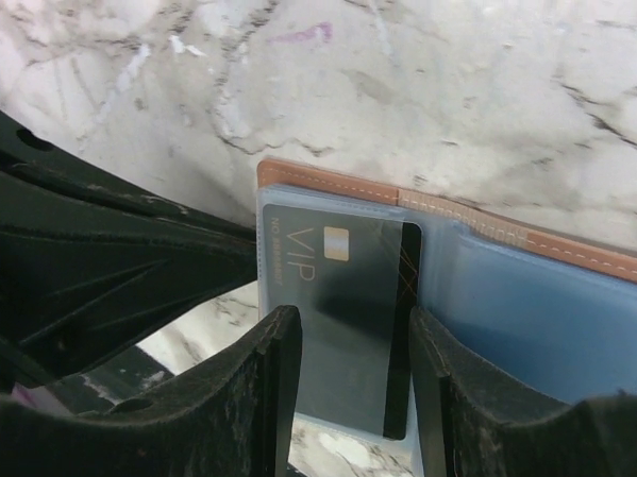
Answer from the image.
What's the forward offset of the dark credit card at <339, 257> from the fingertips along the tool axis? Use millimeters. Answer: 16 mm forward.
